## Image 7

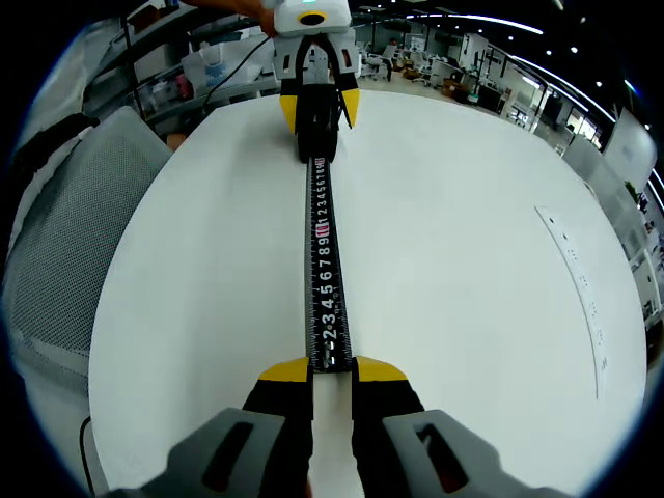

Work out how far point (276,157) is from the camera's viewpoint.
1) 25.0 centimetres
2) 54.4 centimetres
1
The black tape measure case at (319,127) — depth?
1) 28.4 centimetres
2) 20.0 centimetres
2
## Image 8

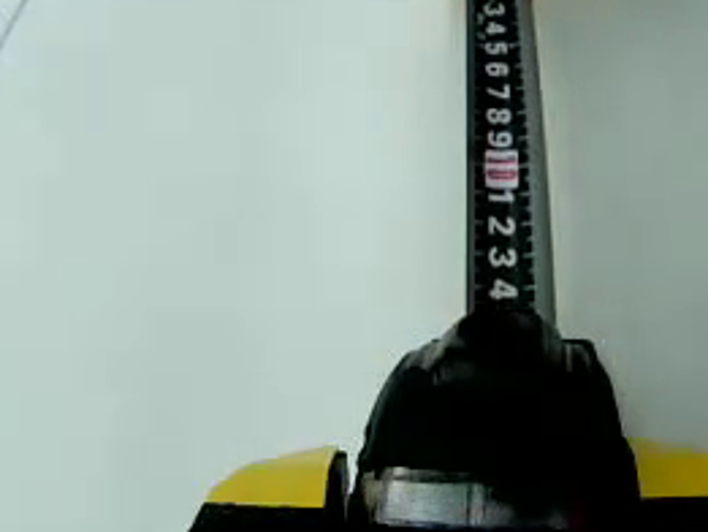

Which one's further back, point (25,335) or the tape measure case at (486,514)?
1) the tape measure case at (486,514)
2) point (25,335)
2
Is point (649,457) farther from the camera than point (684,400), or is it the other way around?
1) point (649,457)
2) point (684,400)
2
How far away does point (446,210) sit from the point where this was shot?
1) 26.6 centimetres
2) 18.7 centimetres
2
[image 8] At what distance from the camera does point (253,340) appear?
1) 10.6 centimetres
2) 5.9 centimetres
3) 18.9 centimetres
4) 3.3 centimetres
3
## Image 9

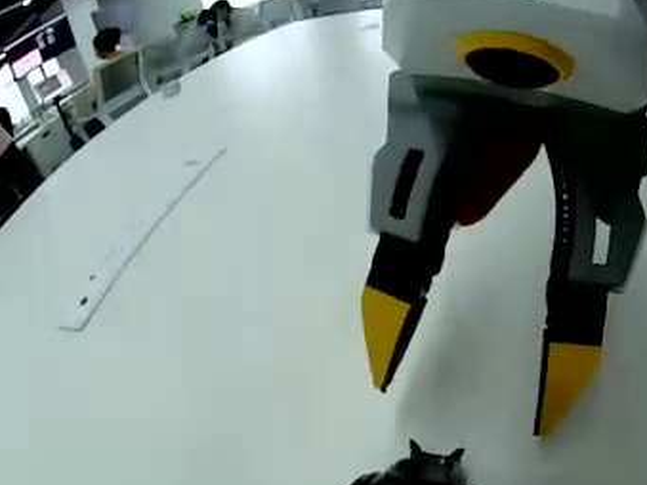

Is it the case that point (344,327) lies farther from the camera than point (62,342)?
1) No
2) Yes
1
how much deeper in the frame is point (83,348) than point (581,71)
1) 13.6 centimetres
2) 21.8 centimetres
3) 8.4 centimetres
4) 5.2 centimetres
2
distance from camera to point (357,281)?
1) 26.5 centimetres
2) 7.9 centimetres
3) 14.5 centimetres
1
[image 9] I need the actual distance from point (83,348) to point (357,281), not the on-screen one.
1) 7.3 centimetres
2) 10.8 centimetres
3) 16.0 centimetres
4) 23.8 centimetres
4
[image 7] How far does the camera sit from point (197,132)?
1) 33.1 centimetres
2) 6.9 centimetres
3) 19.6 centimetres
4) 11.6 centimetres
1
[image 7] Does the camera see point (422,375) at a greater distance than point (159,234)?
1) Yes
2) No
2
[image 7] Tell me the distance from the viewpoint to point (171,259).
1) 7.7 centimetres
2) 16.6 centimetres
2
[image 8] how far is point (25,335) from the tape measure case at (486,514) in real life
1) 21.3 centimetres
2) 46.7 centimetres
1
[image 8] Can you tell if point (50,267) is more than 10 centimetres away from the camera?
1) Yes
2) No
1
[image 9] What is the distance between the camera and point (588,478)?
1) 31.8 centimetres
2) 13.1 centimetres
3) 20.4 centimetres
2
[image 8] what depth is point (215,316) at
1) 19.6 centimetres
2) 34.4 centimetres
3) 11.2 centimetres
1
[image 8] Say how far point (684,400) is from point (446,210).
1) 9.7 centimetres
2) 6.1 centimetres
1
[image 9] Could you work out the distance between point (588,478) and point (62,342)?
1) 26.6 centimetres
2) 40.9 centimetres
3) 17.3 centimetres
2
